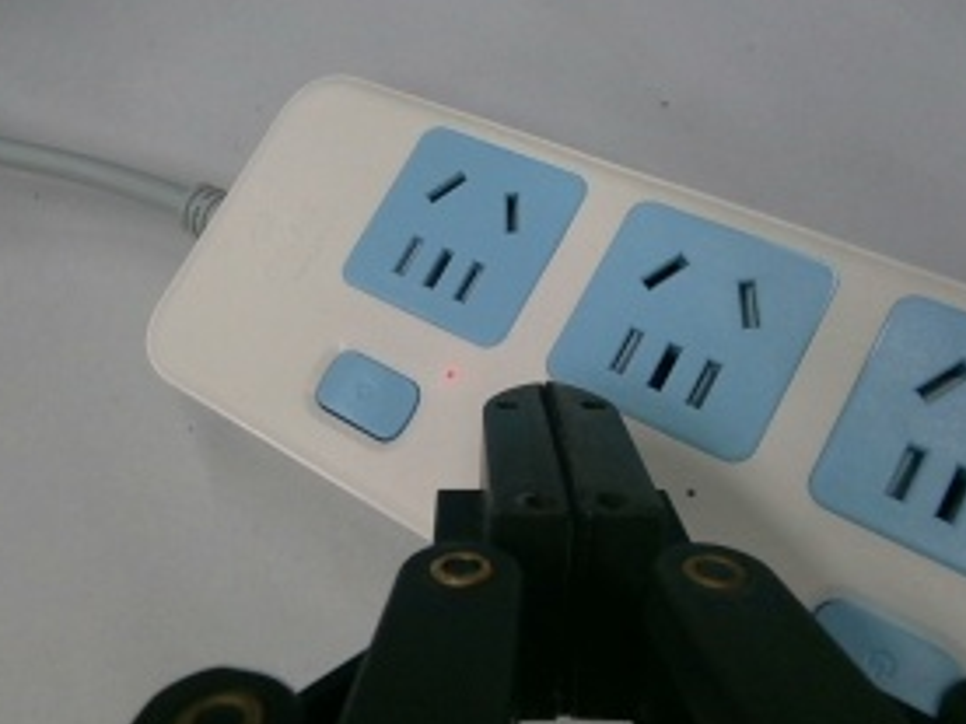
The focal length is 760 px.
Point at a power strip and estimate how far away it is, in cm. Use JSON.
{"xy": [901, 431], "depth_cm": 10.4}
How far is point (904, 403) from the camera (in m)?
0.105
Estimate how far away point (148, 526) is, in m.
0.166
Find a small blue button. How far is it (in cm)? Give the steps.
Pixel: (365, 393)
Endpoints: (351, 425), (384, 367)
Apparent span = √((384 − 351)² + (425 − 367)²) = 67 px
Actual span ≈ 1.1 cm
Distance from the camera = focal length × actual span ÷ apparent span = 760 × 1.1 ÷ 67 = 12.5 cm
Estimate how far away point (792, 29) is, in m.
0.159
